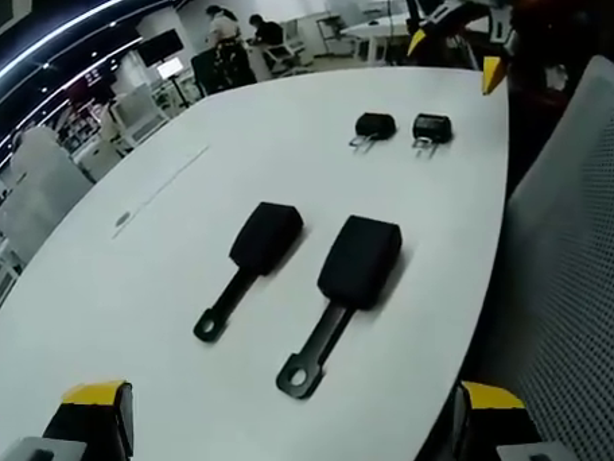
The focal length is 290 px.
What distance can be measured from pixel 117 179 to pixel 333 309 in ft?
2.821

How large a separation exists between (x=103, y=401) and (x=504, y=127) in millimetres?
490

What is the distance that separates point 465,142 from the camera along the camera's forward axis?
32.7cm

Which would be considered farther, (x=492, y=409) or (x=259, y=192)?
(x=259, y=192)

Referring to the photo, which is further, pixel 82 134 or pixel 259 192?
pixel 82 134

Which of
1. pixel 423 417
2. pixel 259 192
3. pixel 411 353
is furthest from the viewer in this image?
pixel 259 192

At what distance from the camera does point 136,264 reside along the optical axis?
1.236 ft

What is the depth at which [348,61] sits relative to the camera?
2.730m

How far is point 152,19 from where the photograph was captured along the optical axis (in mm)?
3729

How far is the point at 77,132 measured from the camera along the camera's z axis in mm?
3475

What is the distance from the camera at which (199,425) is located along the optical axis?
7.24 inches

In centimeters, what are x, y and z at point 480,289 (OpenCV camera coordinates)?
(13.9, 4.5, 19.6)

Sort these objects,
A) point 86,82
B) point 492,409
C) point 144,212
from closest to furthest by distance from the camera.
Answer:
point 492,409 → point 144,212 → point 86,82

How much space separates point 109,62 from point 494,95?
19.388 ft

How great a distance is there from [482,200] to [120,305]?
0.463 metres

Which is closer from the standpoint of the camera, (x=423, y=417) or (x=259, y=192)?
(x=423, y=417)

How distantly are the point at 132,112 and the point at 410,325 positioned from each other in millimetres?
3068

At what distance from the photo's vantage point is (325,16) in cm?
300.3

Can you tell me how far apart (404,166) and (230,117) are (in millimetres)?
550

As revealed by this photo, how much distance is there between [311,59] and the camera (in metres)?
3.287

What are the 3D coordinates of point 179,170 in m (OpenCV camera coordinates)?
(-0.275, -0.134, 0.570)

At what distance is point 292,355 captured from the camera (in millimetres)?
206

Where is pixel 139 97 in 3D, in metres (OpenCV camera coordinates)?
(-1.699, -1.404, 2.351)
